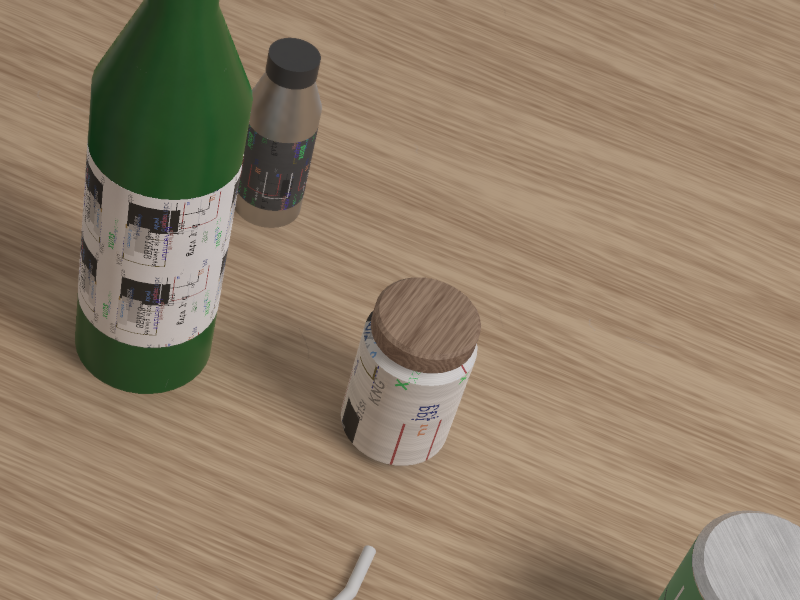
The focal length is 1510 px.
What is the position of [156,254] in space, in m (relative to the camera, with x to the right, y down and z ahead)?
(-0.120, -0.022, 0.742)

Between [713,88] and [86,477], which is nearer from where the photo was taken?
[86,477]

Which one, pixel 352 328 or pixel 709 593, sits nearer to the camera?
pixel 709 593

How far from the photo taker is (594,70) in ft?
3.607

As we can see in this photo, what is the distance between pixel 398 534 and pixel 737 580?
0.191 metres

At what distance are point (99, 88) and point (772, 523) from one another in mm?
374

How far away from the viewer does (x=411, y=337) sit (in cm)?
76.0

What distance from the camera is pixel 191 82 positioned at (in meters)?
0.678

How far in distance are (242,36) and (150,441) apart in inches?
13.95

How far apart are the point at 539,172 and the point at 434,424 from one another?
0.897 ft

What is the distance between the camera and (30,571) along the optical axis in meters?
0.738

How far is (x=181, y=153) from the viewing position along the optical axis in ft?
2.275

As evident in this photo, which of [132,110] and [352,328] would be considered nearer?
[132,110]

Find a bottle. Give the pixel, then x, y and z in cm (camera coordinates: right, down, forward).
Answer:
(280,135), at (-6.9, -9.5, 87.1)

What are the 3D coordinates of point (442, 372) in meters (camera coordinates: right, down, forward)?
(0.022, 0.037, 0.766)

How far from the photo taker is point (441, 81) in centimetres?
105.5

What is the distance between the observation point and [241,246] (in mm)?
912

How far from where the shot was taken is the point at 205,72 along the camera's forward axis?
2.229 feet
